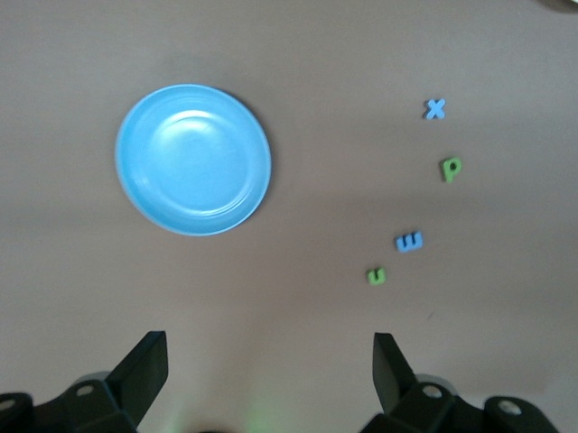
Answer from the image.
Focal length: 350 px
camera-to-point at (417, 63) distance	449 mm.
measured depth of the point at (334, 152)	483 mm.
distance the point at (100, 119) to the point at (417, 63)	421 mm.
nearest to cam (the point at (462, 373)|the point at (217, 96))	The point at (217, 96).
